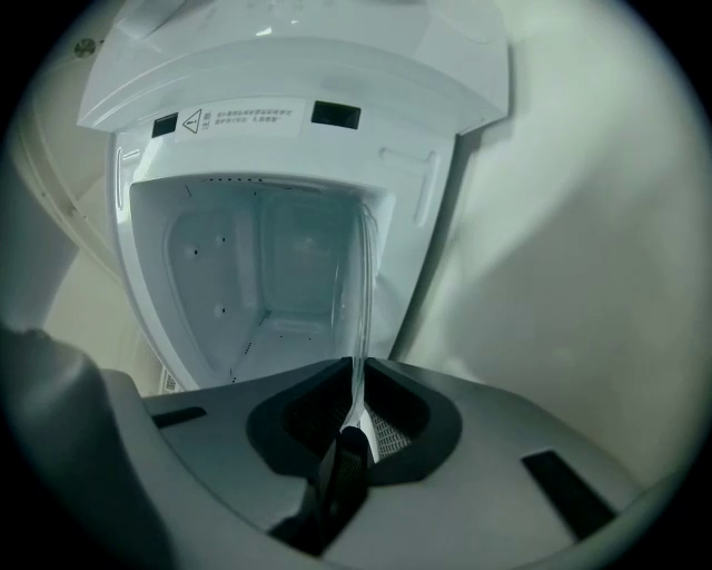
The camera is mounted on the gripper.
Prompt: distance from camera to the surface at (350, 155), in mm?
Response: 69 mm.

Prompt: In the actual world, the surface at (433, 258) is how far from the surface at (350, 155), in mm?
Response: 92 mm.

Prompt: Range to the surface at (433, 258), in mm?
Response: 123 mm.

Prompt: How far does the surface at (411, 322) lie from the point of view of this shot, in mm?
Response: 147 mm.

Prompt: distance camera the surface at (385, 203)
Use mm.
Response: 89 mm.

